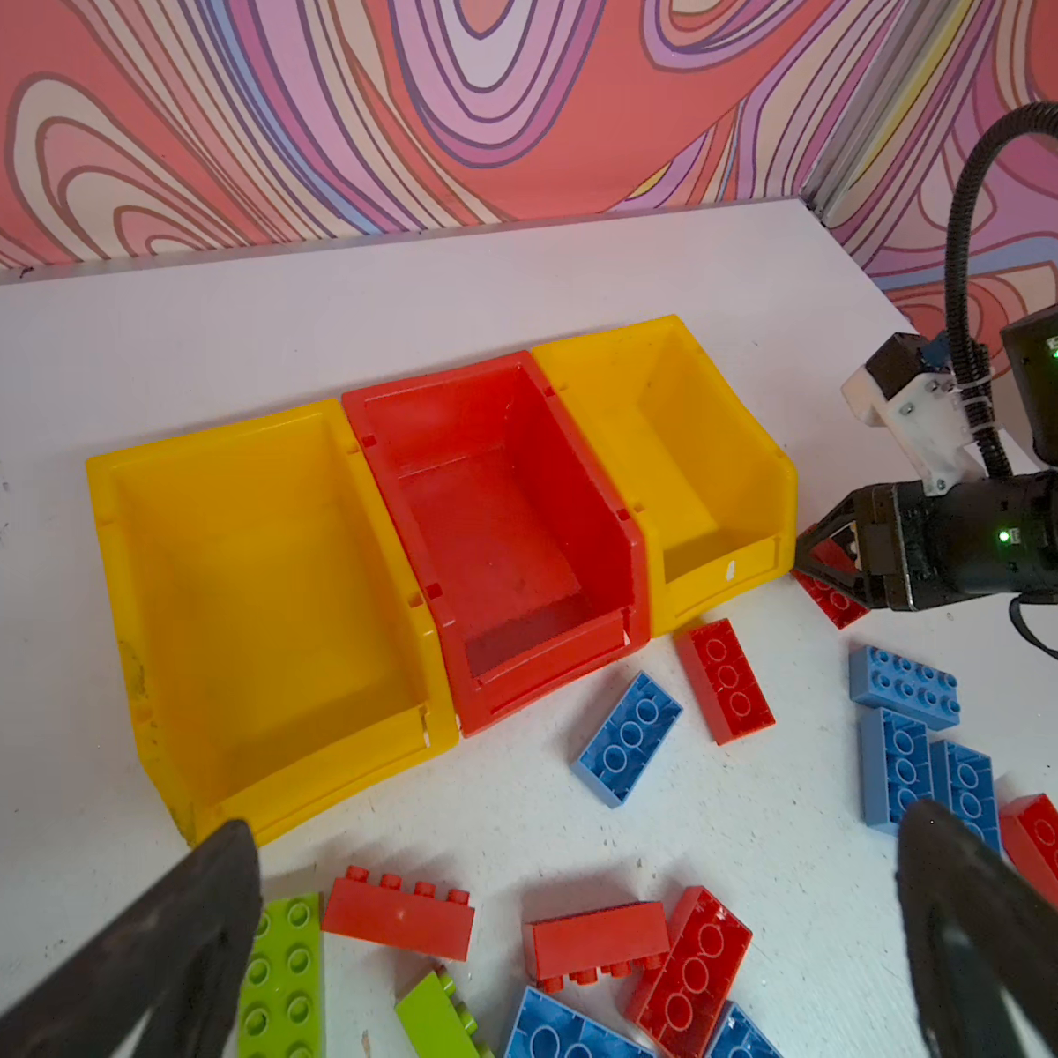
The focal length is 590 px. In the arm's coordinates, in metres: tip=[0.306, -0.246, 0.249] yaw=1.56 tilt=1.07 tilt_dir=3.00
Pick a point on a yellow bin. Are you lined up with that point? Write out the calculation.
Yellow bin: pixel (206, 439)
Where the gripper would land if it went straight down: (436, 917)
Error right in the picture ≈ -0.136 m
Error up in the picture ≈ 0.191 m
Picture right, in the arm's axes = (cos(yaw), sin(yaw)) = (cos(1.56), sin(1.56)) = (0.011, 1.000)
Picture up, in the arm's axes = (-sin(yaw), cos(yaw)) = (-1.000, 0.011)
Move = error right * picture right + error up * picture up = -0.136 * (0.011, 1.000) + 0.191 * (-1.000, 0.011) = (-0.192, -0.134) m
New position = tip + move = (0.306, -0.246) + (-0.192, -0.134) = (0.114, -0.380) m
Distance to move = sqrt((-0.192)^2 + (-0.134)^2) = 0.234 m
Lined up (within 0.02 m)? 0.234 >= 0.02, so no
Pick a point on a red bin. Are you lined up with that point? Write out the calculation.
Red bin: pixel (574, 477)
Where the gripper would land if it went straight down: (436, 917)
Error right in the picture ≈ 0.059 m
Error up in the picture ≈ 0.205 m
Picture right, in the arm's axes = (cos(yaw), sin(yaw)) = (cos(1.56), sin(1.56)) = (0.011, 1.000)
Picture up, in the arm's axes = (-sin(yaw), cos(yaw)) = (-1.000, 0.011)
Move = error right * picture right + error up * picture up = 0.059 * (0.011, 1.000) + 0.205 * (-1.000, 0.011) = (-0.204, 0.061) m
New position = tip + move = (0.306, -0.246) + (-0.204, 0.061) = (0.102, -0.185) m
Distance to move = sqrt((-0.204)^2 + 0.061^2) = 0.213 m
Lined up (within 0.02 m)? 0.213 >= 0.02, so no
